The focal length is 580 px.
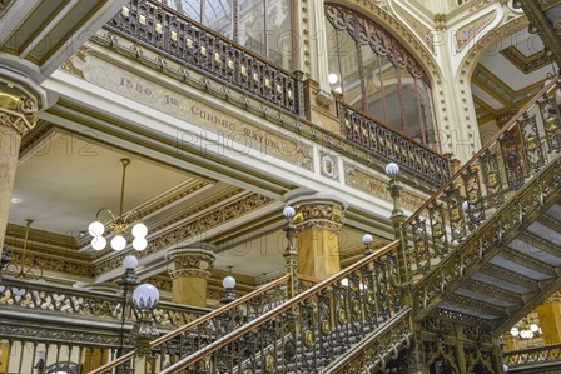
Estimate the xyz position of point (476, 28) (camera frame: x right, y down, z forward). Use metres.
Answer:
(4.31, -3.50, 12.67)

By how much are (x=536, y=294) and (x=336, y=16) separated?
6.57m

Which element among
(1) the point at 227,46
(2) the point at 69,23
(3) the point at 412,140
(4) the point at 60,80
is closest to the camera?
(2) the point at 69,23

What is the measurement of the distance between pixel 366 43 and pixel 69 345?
24.4 ft

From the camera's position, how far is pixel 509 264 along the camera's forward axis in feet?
17.4

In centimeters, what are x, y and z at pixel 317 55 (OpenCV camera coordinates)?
(60, -214, 944)

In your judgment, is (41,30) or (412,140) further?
(412,140)

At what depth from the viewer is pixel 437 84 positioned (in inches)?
489

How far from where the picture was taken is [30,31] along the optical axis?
16.6 feet

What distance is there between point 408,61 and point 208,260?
18.9 ft

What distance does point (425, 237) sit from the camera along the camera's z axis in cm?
554

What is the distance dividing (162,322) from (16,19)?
179 inches

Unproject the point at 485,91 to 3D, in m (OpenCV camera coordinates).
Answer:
(5.24, -2.44, 14.77)

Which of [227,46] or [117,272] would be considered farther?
[117,272]

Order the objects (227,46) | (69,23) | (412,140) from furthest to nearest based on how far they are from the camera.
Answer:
(412,140) > (227,46) > (69,23)

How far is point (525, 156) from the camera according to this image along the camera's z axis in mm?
5039

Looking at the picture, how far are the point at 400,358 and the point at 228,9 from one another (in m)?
7.69

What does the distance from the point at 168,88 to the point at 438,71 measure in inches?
291

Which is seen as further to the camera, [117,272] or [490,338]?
[117,272]

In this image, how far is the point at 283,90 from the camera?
8.64 metres

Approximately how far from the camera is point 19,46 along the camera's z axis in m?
5.23

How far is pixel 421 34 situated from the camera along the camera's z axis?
492 inches

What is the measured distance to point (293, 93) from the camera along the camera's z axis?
8.79 m
